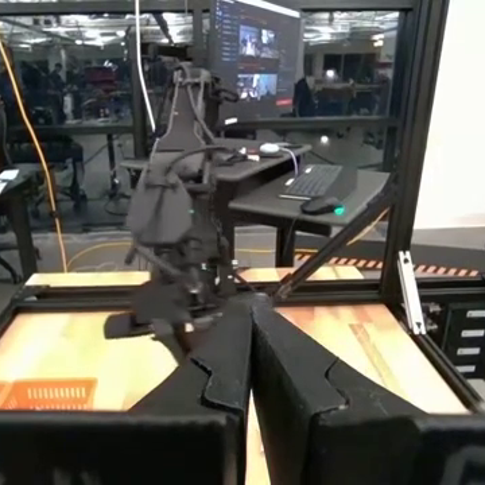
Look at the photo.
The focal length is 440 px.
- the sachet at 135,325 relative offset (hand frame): left: 9.6 cm, down: 19.6 cm and forward: 33.8 cm
